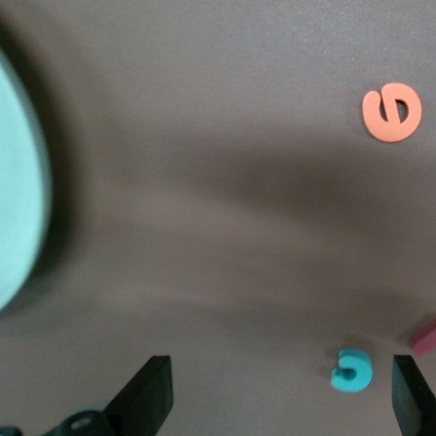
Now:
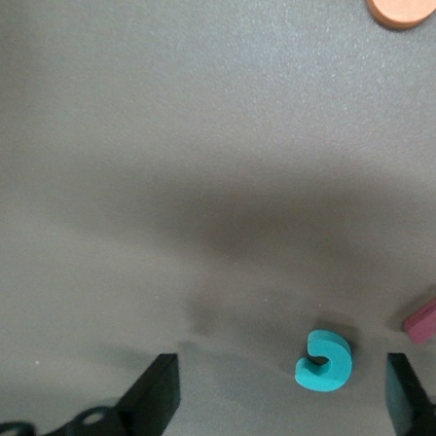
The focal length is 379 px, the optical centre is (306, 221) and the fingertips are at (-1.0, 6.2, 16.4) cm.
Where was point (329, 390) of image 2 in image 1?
[356, 391]
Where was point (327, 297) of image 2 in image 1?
[351, 324]
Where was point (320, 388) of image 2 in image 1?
[350, 389]
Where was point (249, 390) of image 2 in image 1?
[298, 391]
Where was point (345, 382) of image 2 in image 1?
[367, 385]
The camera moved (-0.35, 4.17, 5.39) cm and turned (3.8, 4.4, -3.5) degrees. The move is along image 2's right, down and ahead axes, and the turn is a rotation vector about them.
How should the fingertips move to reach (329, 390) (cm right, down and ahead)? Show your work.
Same point in image 1: (356, 391)
Lens distortion: small
Without the rotation = (356, 391) rotated by (-3.8, -4.4, 3.5) degrees = (316, 423)
Shift in y = 423 − 390 = 33 px
Pixels from centre = 423 − 221 = 202 px
Depth = (focal length × move down − pixels from centre × move ahead) / shift = (379 × 4.17 − 202 × 5.39) / 33 = (1580.43 − 1088.78) / 33 = 491.65 / 33 = 14.9 cm
Right of the camera = (x − centre x) × depth / focal length = (329 − 306) × 14.9 / 379 = 0.9 cm
Down from the camera = (y − centre y) × depth / focal length = (390 − 221) × 14.9 / 379 = 6.6 cm
From the fingertips = (right, down, depth) − fingertips = (0.9, 6.6, 14.9) − (-1.0, 6.2, 16.4) = (1.9, 0.4, -1.5) cm
Between the fingers? yes
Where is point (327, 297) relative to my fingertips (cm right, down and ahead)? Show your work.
Same point in image 1: (351, 324)
Lens distortion: small
Without the rotation = (351, 324) rotated by (-3.8, -4.4, 3.5) degrees = (315, 353)
Shift in y = 353 − 297 = 56 px
Pixels from centre = 353 − 221 = 132 px
Depth = (focal length × move down − pixels from centre × move ahead) / shift = (379 × 4.17 − 132 × 5.39) / 56 = (1580.43 − 711.48) / 56 = 868.95 / 56 = 15.5 cm
Right of the camera = (x − centre x) × depth / focal length = (327 − 306) × 15.5 / 379 = 0.9 cm
Down from the camera = (y − centre y) × depth / focal length = (297 − 221) × 15.5 / 379 = 3.1 cm
From the fingertips = (right, down, depth) − fingertips = (0.9, 3.1, 15.5) − (-1.0, 6.2, 16.4) = (1.9, -3.1, -0.9) cm
Between the fingers? no
